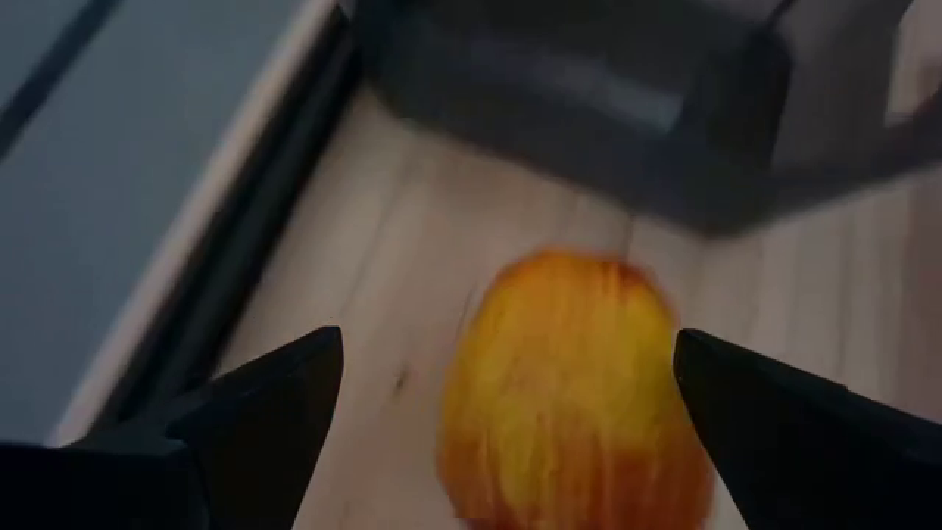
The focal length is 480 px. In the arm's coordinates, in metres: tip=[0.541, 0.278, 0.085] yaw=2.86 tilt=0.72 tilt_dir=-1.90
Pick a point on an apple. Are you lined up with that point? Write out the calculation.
Apple: pixel (567, 390)
Where the gripper would land if it went straight down: (517, 354)
Offset right in the image ≈ 0.012 m
Offset up in the image ≈ -0.009 m
Image right, in the arm's axes = (cos(yaw), sin(yaw)) = (cos(2.86), sin(2.86)) = (-0.961, 0.278)
Image up, in the arm's axes = (-sin(yaw), cos(yaw)) = (-0.278, -0.961)
Move = offset right · image right + offset up · image up = 0.012 · (-0.961, 0.278) + (-0.009) · (-0.278, -0.961) = (-0.009, 0.012) m
Goal = tip + move = (0.541, 0.278) + (-0.009, 0.012) = (0.532, 0.290) m
Length of the move = √((-0.009)² + 0.012²) = 0.015 m
Lined up (within 0.02 m)? 0.015 < 0.02, so yes
